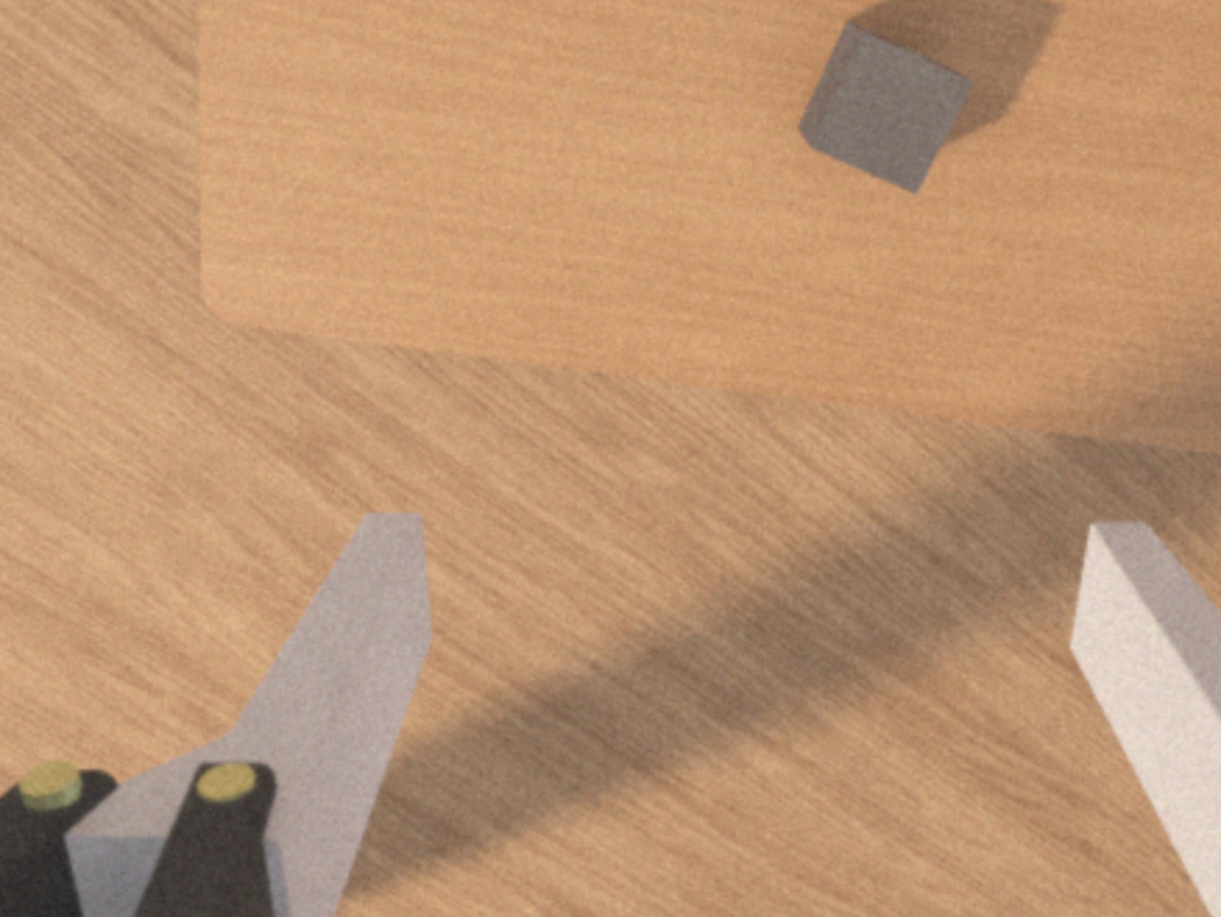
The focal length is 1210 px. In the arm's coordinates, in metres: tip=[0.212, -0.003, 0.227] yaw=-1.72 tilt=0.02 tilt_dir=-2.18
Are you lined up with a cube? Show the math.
Cube: at (882, 107)
Where the gripper would land: (701, 196)
Gap right in the picture ~ 0.047 m
Gap up in the picture ~ 0.032 m
Picture right, in the arm's axes = (cos(yaw), sin(yaw)) = (cos(-1.72), sin(-1.72)) = (-0.149, -0.989)
Picture up, in the arm's axes = (-sin(yaw), cos(yaw)) = (0.989, -0.149)
Move = gap right * picture right + gap up * picture up = 0.047 * (-0.149, -0.989) + 0.032 * (0.989, -0.149) = (0.025, -0.051) m
Target = tip + move = (0.212, -0.003) + (0.025, -0.051) = (0.237, -0.054) m
Distance to move = sqrt(0.025**2 + (-0.051)**2) = 0.057 m
Lined up (within 0.02 m)? 0.057 >= 0.02, so no
